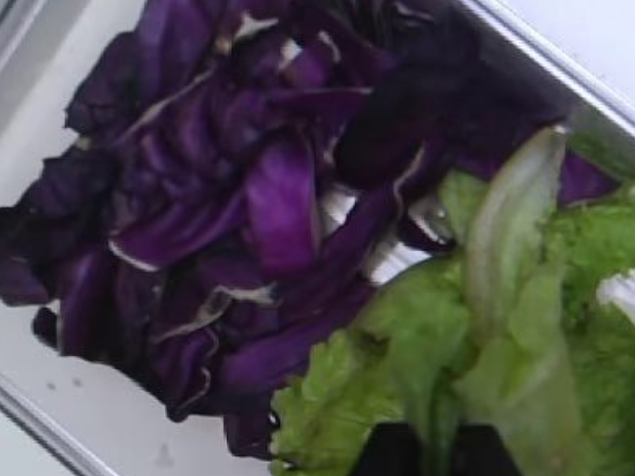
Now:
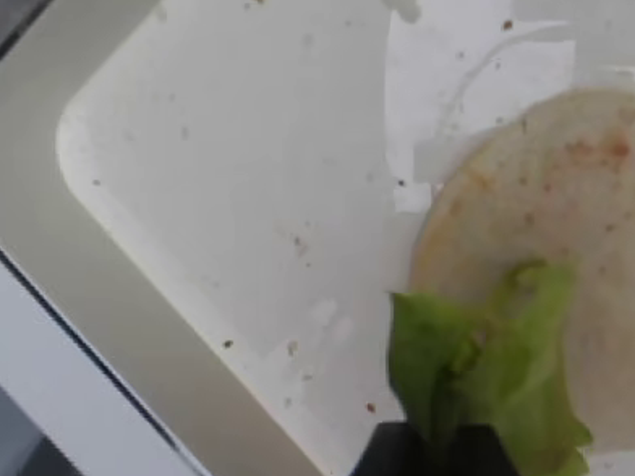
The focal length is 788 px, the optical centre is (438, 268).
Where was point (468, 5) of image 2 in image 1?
out of view
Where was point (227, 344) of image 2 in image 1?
out of view
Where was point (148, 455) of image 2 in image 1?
out of view
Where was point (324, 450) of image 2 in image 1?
out of view
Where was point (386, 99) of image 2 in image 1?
out of view
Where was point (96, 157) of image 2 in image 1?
out of view
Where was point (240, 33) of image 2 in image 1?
out of view
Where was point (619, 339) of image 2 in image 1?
out of view
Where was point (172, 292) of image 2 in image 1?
out of view
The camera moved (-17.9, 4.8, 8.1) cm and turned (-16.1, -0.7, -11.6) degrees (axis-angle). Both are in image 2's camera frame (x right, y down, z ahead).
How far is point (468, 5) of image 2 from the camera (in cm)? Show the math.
In image 1: out of view, so can't triangulate
Depth: about 17.7 cm
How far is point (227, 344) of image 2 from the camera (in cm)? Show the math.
In image 1: out of view, so can't triangulate
Depth: about 21.8 cm
